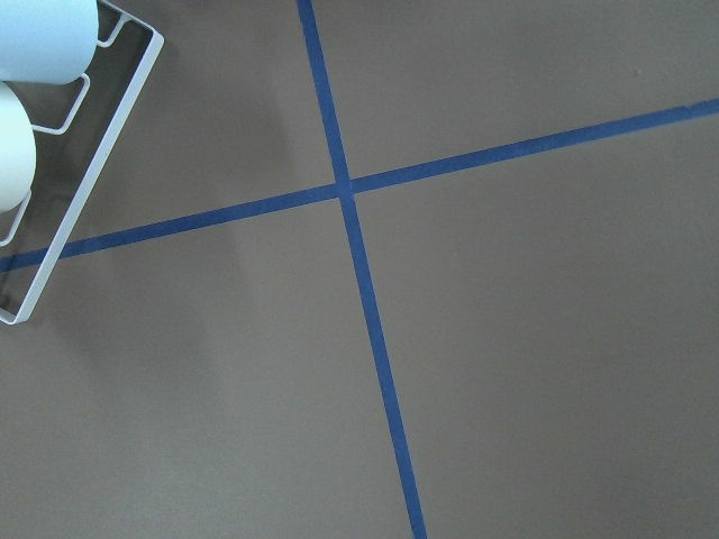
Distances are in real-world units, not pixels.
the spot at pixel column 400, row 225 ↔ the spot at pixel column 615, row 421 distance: 8 inches
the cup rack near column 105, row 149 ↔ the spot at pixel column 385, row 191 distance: 8 inches
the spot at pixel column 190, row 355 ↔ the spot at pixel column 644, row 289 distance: 13 inches
